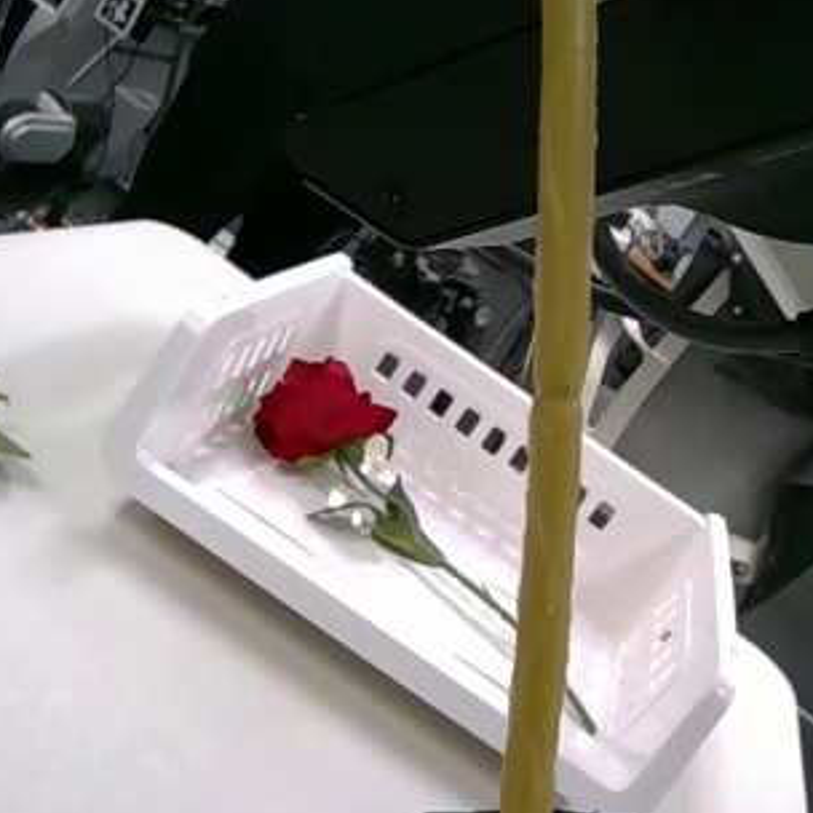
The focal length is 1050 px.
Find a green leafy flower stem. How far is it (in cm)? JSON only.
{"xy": [383, 509], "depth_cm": 72.9}
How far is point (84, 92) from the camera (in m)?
2.654
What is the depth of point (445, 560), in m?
0.720
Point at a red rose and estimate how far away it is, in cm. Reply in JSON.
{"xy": [308, 407], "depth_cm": 70.1}
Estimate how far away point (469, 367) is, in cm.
80.8
